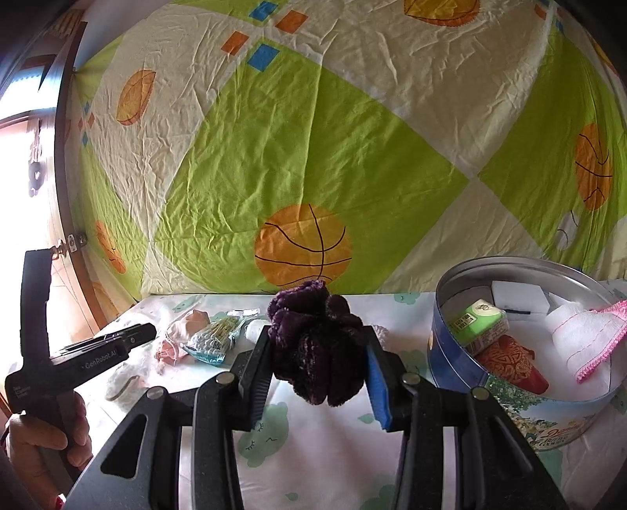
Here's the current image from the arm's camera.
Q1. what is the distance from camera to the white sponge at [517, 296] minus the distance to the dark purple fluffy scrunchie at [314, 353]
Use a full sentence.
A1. Compared with the dark purple fluffy scrunchie at [314, 353], the white sponge at [517, 296] is farther from the lens by 13.8 centimetres.

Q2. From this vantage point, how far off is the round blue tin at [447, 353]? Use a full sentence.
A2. As far as I can tell, the round blue tin at [447, 353] is 16.7 centimetres from the camera.

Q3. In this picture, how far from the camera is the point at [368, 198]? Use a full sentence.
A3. In this image, the depth of the point at [368, 198] is roughly 29.2 centimetres.

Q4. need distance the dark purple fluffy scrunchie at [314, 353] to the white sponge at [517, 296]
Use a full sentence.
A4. The straight-line distance between the dark purple fluffy scrunchie at [314, 353] and the white sponge at [517, 296] is 30.3 centimetres.

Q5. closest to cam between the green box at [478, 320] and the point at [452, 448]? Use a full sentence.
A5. Between the green box at [478, 320] and the point at [452, 448], the one that comes first in depth is the point at [452, 448].

